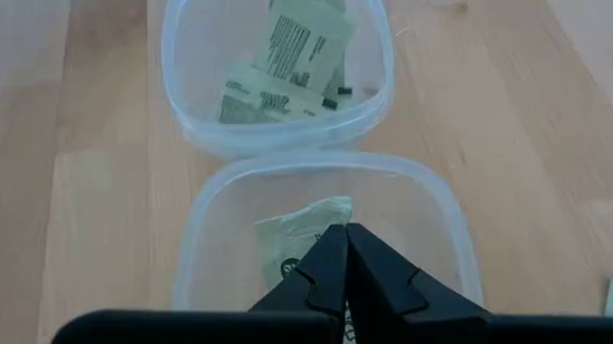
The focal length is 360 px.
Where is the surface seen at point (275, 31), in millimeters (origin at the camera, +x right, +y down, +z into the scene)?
(-13, -58, 152)

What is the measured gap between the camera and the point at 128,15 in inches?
8.88

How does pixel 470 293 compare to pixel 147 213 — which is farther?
pixel 147 213

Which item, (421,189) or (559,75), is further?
(559,75)

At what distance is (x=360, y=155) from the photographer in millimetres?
170

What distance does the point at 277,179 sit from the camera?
0.563 feet

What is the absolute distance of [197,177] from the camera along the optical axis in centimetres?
17.4

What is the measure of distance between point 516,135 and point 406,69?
6.4cm

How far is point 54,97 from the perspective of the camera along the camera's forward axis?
0.201 metres

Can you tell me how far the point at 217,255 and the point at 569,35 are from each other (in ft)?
0.714

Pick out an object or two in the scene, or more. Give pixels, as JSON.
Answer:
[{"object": "packet", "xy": [296, 230]}]

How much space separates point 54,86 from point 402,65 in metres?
0.194

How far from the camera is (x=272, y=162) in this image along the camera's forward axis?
172 millimetres

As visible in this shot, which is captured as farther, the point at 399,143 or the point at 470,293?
the point at 399,143

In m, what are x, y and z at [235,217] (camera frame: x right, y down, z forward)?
(-0.032, 0.021, 0.165)

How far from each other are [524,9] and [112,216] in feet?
0.806

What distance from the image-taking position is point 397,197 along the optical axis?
0.539 feet

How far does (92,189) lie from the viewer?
175 millimetres
